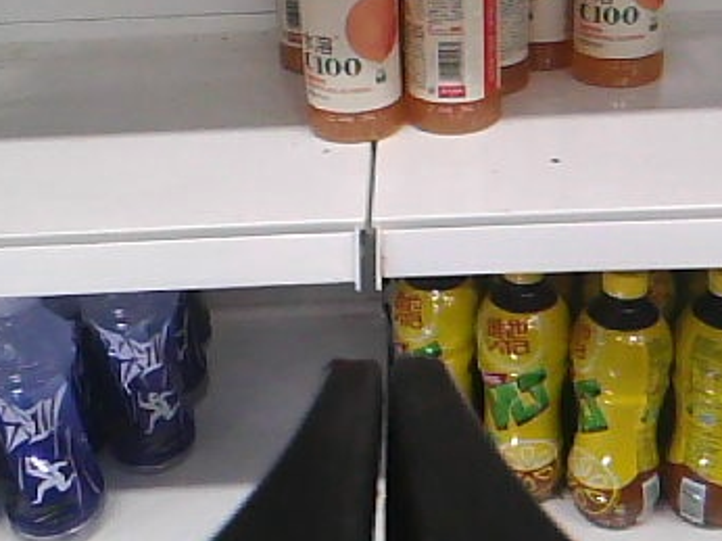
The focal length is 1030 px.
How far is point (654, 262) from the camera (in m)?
0.57
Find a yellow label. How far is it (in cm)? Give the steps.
Location: (432, 318)
Opposite edges: (395, 340), (474, 340)
Span in pixels = 474 - 395 = 79 px
Physical span: about 5.8 cm
Distance from the camera = focal length * physical span / span in pixels = 1030 * 5.8 / 79 = 75.6 cm
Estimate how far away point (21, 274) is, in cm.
58.0
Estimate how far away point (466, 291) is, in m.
0.74
